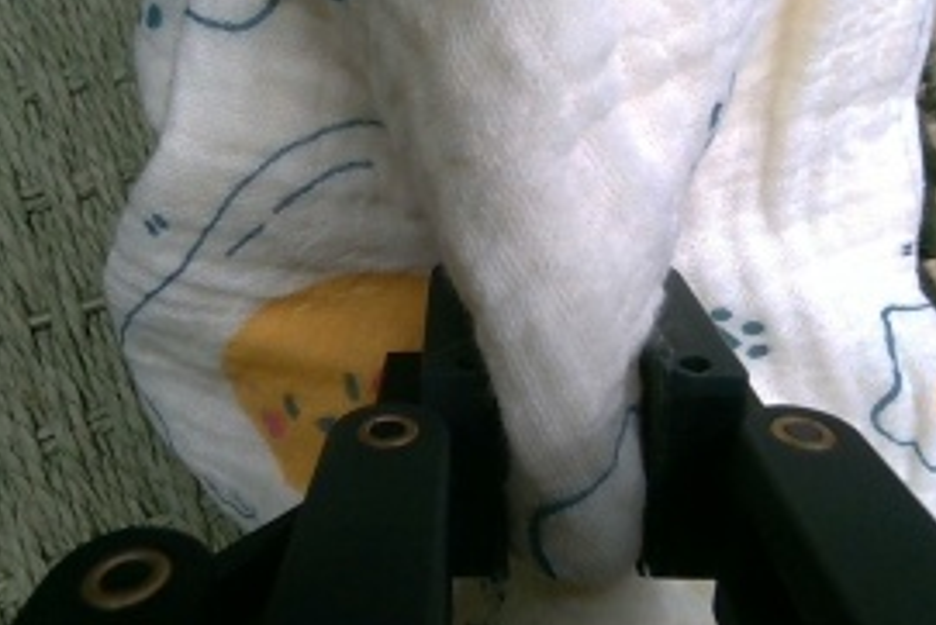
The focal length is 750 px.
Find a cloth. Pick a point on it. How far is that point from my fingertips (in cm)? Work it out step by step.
Where the fingertips would meet: pixel (547, 316), depth ≈ 11.4 cm
Cloth: pixel (530, 67), depth ≈ 7.9 cm
Forward = object depth - fingertip depth = 7.9 - 11.4 = -3.5 cm
Right of the fingertips ≈ -0.5 cm
Down from the fingertips ≈ -2.9 cm
Total distance = √(forward² + right² + down²) = √((-3.5)² + (-0.5)² + (-2.9)²) = 4.6 cm
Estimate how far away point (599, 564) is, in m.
0.082
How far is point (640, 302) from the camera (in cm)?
8.2
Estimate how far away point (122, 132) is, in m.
0.170
